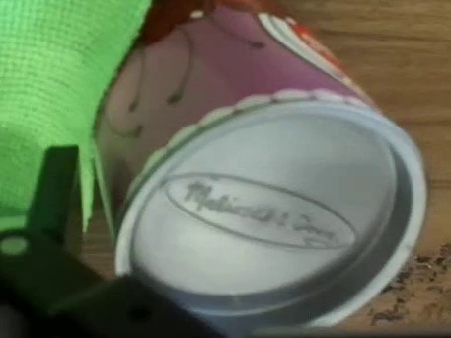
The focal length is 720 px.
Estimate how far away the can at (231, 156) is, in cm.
16.8
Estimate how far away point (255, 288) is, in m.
0.176
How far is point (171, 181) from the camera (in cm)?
15.5
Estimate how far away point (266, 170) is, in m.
0.159
